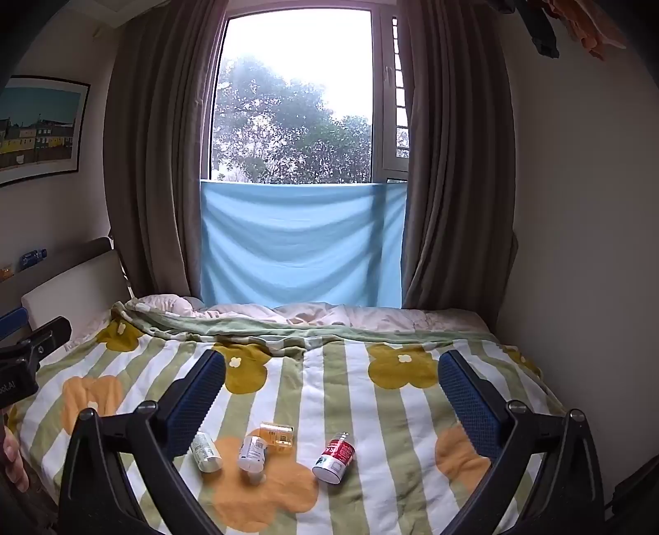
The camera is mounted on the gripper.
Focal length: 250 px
[request] I'd like the distance from the camera to the surface at [132, 387]. (Unit: inches) Roughly is fine.
[reply] ~22 inches
[request] If you measured straight from the surface at [493, 176] to the surface at [398, 107] with a ruler, what would you get? (Unit: inches) Roughly is fine.
[reply] ~23 inches
[request] What's the distance to the surface at [170, 134] from the camera position? (Unit: inches) Roughly is fine.
[reply] ~32 inches
[request] Between the surface at [258, 138] and the surface at [493, 176], which is further from where the shot was taken?
[reply] the surface at [258, 138]
